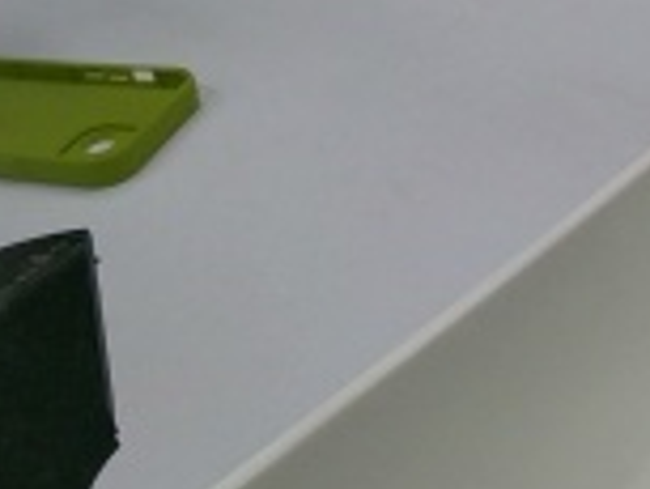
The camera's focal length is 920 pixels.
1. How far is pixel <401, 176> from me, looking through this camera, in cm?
34.4 cm
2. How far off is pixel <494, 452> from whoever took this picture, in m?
0.169 m
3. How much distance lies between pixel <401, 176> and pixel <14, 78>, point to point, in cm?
22.1 cm
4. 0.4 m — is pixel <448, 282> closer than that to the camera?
Yep
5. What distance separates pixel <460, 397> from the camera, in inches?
6.1 in
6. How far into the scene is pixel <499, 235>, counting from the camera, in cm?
30.6 cm
